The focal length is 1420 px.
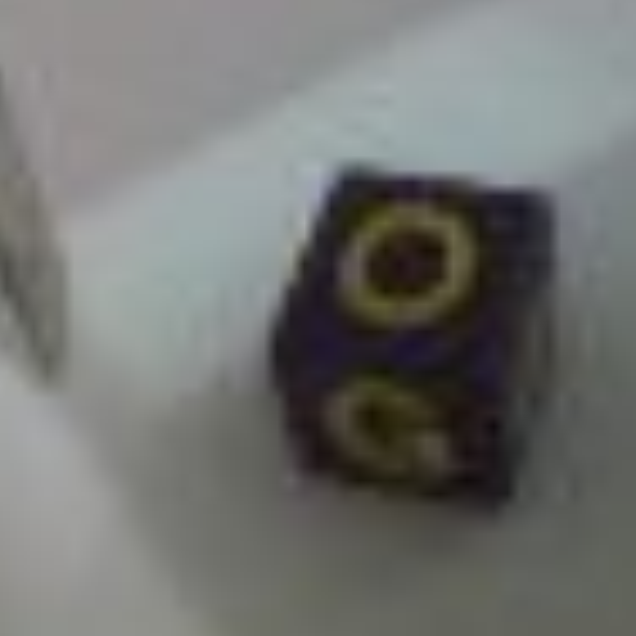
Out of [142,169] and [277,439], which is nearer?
[277,439]

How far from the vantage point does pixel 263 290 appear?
9.89 inches

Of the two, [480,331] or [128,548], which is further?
[128,548]

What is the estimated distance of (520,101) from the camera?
27.0 centimetres

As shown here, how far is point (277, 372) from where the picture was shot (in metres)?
0.203

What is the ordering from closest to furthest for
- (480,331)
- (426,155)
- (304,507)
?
(480,331) < (304,507) < (426,155)

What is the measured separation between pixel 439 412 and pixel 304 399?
0.067 ft

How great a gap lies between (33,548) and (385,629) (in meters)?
0.058

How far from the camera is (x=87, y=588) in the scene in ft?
0.728

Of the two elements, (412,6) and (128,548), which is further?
(412,6)

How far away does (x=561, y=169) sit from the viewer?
0.846 ft

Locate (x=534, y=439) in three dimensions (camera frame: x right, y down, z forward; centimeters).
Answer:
(3.5, 2.0, 22.5)

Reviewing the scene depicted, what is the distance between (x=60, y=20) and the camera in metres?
0.303

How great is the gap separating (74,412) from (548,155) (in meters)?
0.097

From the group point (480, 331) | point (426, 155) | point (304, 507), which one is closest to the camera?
point (480, 331)

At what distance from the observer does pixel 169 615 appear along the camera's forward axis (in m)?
0.217

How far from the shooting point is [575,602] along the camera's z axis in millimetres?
208

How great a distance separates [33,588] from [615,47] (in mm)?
148

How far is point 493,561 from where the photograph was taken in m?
0.214

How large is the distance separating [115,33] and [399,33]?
0.194ft

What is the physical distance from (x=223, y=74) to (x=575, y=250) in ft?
0.273

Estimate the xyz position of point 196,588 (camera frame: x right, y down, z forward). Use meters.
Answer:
(-0.018, 0.041, 0.219)

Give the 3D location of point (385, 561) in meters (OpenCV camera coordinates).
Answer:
(0.010, 0.037, 0.217)
